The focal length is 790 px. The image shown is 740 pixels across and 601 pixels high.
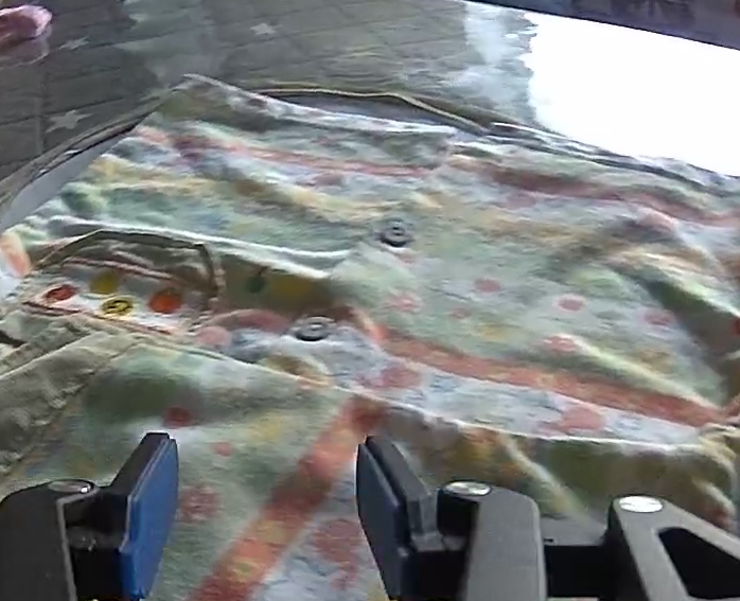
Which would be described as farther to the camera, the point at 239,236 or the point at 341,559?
the point at 239,236

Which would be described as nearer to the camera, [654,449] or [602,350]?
[654,449]

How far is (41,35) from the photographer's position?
0.555m

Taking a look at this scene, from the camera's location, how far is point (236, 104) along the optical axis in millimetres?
428

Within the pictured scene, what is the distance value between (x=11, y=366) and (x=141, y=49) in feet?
1.129

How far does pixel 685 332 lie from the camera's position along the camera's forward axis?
0.280 meters

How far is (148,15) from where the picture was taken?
1.905ft

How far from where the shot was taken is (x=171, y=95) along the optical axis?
0.433m

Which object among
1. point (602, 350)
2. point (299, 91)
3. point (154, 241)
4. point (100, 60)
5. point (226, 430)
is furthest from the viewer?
point (100, 60)

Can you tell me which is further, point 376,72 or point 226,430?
point 376,72

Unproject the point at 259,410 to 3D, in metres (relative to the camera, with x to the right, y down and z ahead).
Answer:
(-0.031, 0.032, 0.224)

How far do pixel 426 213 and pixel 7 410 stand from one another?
196 mm

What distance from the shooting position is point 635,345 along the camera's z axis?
27.6 centimetres

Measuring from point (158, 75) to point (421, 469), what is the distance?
0.349 metres

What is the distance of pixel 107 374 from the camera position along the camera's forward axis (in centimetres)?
23.4

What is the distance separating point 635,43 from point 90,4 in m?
0.446

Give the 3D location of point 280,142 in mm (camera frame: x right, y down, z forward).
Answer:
(-46, -82, 404)

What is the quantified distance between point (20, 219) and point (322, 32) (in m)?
0.277

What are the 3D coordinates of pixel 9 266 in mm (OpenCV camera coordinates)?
(-150, -13, 305)

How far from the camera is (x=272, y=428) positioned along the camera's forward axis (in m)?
0.219

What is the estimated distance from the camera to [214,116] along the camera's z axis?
0.425 meters

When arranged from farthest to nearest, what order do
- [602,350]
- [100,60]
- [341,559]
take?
[100,60] → [602,350] → [341,559]

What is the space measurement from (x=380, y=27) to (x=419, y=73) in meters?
0.093
